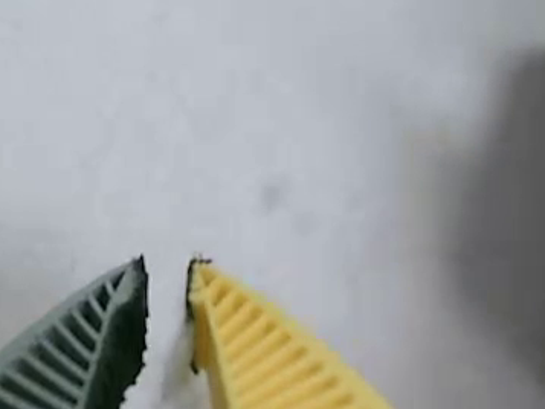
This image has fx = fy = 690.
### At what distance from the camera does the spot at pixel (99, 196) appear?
approx. 8.8 inches

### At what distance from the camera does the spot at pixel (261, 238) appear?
approx. 8.7 inches

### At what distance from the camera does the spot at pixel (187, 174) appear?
approx. 9.1 inches

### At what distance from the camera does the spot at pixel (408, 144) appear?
approx. 9.6 inches

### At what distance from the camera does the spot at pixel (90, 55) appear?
approx. 10.1 inches

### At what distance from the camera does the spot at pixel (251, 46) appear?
approx. 10.4 inches

